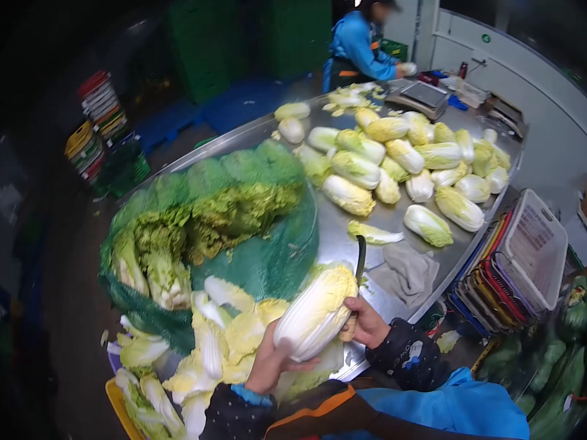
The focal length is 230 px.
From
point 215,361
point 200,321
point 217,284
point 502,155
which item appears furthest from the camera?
point 502,155

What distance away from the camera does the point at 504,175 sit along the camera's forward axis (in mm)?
694

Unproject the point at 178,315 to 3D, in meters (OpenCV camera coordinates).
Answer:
(-0.322, 0.266, 0.528)

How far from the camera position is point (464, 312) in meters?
0.908

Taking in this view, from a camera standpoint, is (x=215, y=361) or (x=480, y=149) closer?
(x=215, y=361)

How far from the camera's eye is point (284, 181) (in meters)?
0.655

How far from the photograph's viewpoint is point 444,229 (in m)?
0.596

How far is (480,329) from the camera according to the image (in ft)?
2.671

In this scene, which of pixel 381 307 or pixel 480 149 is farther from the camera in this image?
pixel 480 149

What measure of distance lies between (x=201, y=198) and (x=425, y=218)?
673 millimetres

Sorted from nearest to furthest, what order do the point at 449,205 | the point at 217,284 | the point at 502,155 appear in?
the point at 217,284 < the point at 449,205 < the point at 502,155

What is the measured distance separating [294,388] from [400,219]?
2.011 ft

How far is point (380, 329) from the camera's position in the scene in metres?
0.329

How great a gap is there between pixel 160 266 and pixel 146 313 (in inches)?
5.85

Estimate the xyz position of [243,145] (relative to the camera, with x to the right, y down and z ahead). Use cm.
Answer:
(-25.3, -36.8, 106.1)

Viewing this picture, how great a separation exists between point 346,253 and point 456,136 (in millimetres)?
699

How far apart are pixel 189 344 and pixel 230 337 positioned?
22.0cm

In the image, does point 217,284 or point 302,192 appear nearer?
point 217,284

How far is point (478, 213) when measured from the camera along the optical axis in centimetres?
60.0

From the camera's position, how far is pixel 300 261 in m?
0.596

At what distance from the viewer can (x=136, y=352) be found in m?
0.482

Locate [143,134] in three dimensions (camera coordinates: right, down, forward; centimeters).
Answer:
(-248.4, -137.5, 289.0)

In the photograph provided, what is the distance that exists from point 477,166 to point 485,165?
0.040m
